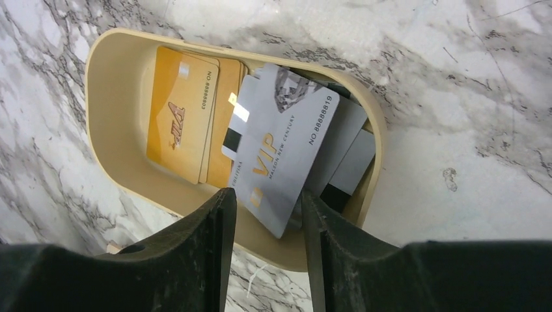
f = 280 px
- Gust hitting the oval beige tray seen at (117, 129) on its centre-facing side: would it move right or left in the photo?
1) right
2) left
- 2)
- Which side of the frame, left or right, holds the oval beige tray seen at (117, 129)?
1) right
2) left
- 2)
